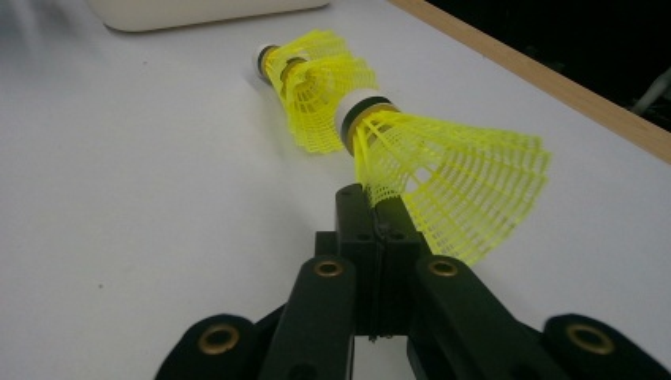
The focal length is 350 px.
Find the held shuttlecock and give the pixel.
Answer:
[451,170]

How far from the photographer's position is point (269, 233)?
187mm

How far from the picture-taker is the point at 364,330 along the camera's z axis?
0.262ft

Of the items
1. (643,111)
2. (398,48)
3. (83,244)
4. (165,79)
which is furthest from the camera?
(643,111)

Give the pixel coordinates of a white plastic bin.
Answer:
(198, 13)

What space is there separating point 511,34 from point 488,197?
1.529 m

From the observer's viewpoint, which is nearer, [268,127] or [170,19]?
[268,127]

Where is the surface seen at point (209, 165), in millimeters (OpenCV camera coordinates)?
(-78, -15, 215)

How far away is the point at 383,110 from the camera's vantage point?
143 mm

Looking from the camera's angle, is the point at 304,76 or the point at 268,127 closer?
the point at 304,76

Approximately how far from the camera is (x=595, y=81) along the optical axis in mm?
1481

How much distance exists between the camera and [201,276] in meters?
0.167

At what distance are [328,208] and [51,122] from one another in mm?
191

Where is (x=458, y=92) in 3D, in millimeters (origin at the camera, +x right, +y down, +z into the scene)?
(109, -86, 303)

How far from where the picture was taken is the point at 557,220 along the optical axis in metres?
0.217

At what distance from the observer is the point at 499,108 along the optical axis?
0.963 ft

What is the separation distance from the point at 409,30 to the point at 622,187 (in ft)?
0.819

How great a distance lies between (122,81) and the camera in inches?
10.27

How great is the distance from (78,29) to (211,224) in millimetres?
255
